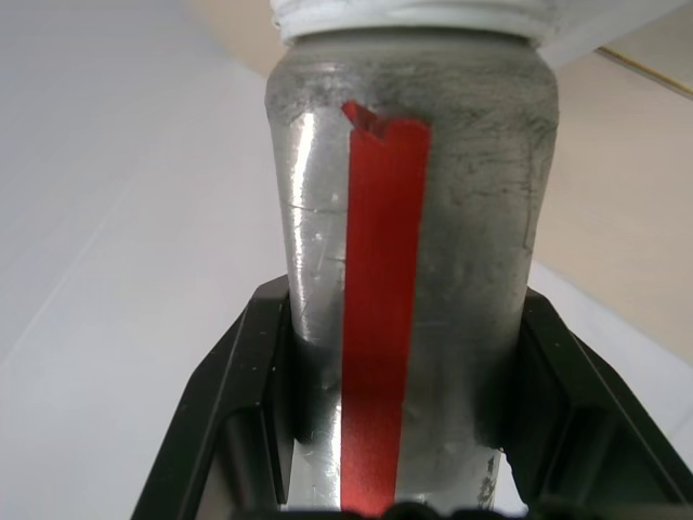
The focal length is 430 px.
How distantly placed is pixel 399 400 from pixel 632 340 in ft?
1.655

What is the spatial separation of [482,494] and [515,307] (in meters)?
0.040

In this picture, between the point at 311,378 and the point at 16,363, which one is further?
the point at 16,363

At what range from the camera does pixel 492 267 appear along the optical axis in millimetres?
60

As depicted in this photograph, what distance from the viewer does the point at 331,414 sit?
0.071 m

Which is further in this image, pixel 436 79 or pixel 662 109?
pixel 662 109

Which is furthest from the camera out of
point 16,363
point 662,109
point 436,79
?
point 16,363

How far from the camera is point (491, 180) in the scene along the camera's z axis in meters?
0.057

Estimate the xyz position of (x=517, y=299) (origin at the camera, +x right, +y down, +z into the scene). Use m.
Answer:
(0.026, 0.006, 0.066)

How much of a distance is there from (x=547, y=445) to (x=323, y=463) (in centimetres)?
3.7

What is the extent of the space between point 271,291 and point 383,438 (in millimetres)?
32

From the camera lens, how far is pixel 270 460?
0.063m

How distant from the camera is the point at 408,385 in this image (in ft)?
0.213

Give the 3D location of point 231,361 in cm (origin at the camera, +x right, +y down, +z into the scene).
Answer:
(-1.8, 1.5, 6.5)

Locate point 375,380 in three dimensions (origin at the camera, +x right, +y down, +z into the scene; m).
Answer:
(0.004, 0.018, 0.065)

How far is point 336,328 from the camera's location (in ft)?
0.210

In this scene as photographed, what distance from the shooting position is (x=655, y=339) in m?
0.446

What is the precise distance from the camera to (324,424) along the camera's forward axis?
0.237 feet

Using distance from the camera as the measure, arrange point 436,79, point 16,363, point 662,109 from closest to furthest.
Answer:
point 436,79, point 662,109, point 16,363

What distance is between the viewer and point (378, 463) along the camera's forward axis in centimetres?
7.1

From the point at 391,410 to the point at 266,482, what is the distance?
0.072 ft

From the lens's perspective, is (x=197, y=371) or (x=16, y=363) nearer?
(x=197, y=371)

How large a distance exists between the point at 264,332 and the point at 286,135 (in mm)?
31
